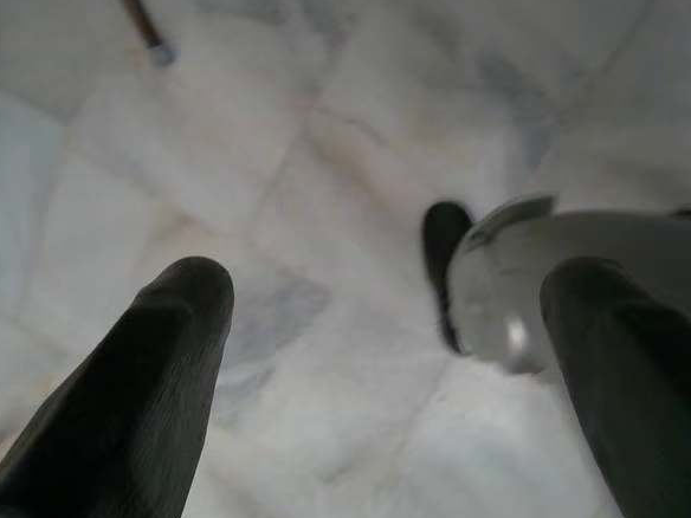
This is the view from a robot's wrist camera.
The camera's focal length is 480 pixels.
Using depth, how far is pixel (x=357, y=21) from pixel (x=279, y=403)? No need to be exact. Reply in plain English.
Answer:
491 mm
Using depth, how far is pixel (x=404, y=213) from pixel (x=112, y=125)? No need to be exact. Reply in plain English.
Answer:
~386 mm
Distance of pixel (x=498, y=183) relative to pixel (x=161, y=425)? No need to be exact. Reply in plain English.
Answer:
Best guess: 559 mm.
is pixel (x=161, y=425) behind pixel (x=357, y=21) depth-wise
Reply YES or NO.
Answer:
NO
If I'm looking through this camera, how far away is pixel (x=279, y=403)? No need to be exact. Reply in plain English.
Answer:
It's about 630 mm away.
